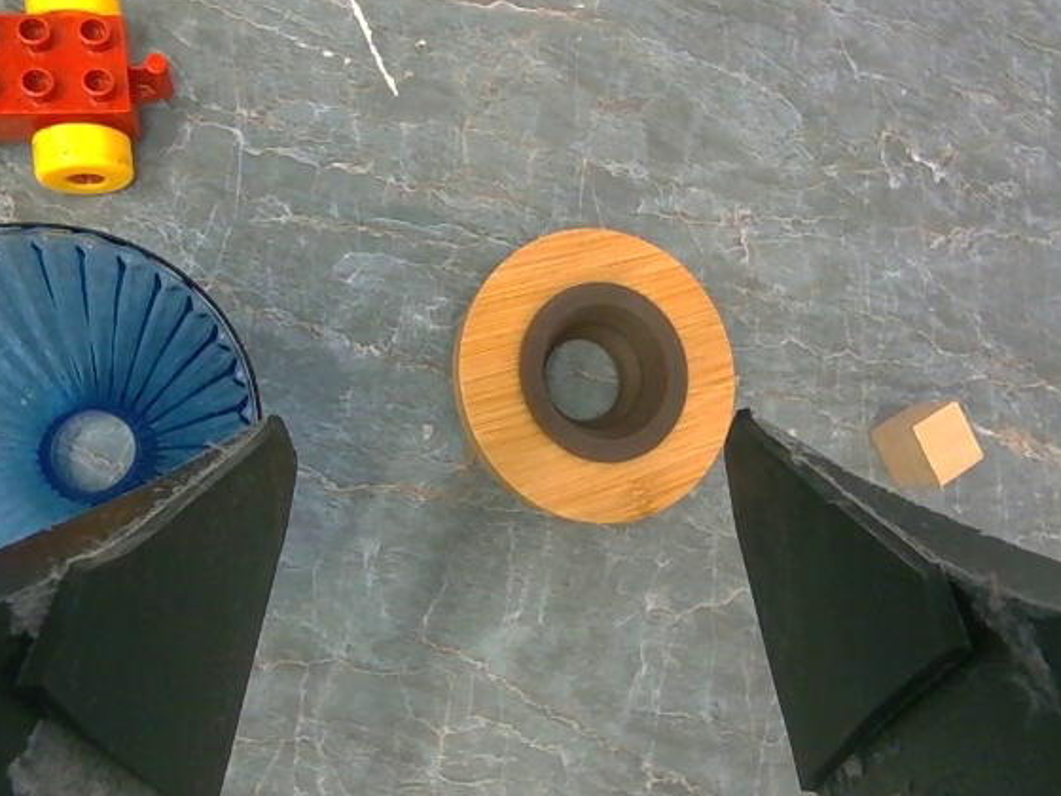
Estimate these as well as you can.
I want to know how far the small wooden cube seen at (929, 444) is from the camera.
I'd say 30.9 cm.
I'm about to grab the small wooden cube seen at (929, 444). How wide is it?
Just about 3.5 cm.
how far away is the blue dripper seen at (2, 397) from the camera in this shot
I'd say 21.9 cm.
